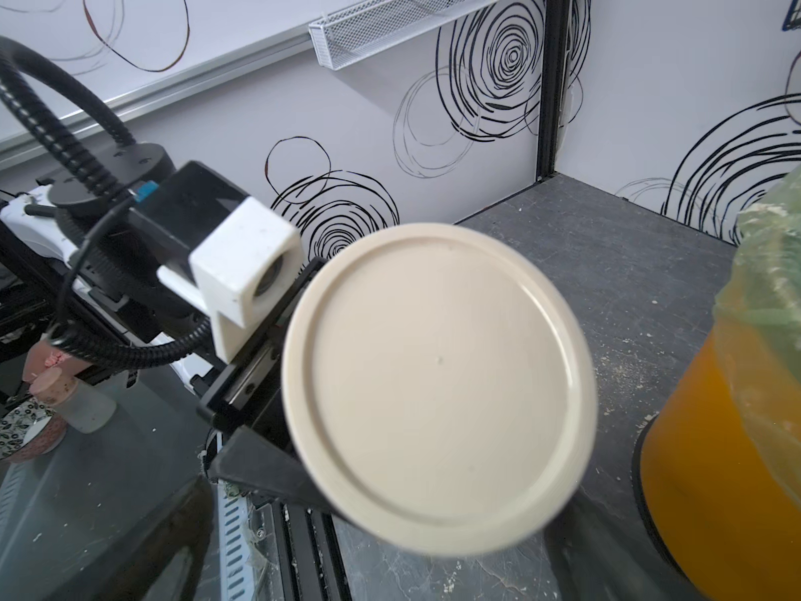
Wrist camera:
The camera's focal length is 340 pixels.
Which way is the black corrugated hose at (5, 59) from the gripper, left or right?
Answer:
left
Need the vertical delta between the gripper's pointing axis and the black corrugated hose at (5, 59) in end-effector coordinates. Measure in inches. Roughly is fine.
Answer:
up by 4 inches
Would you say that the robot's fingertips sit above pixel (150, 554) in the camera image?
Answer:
yes
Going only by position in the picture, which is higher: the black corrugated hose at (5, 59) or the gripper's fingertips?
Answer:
the black corrugated hose at (5, 59)
